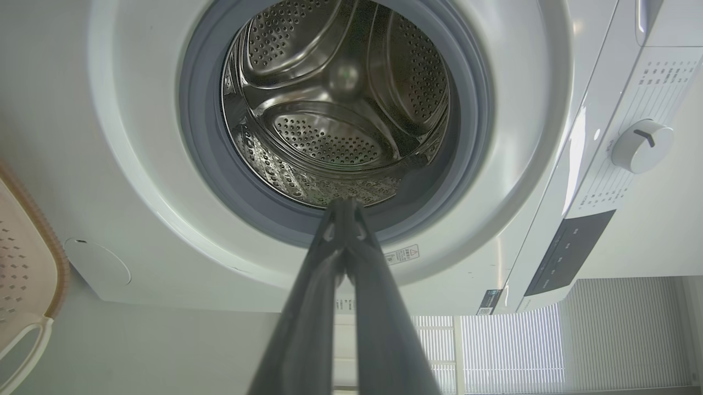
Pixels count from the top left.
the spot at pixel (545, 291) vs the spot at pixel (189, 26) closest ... the spot at pixel (189, 26)
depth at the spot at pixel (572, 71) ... 9.5 inches
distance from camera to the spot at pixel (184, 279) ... 16.8 inches
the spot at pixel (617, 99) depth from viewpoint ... 10.0 inches
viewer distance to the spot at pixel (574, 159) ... 11.4 inches
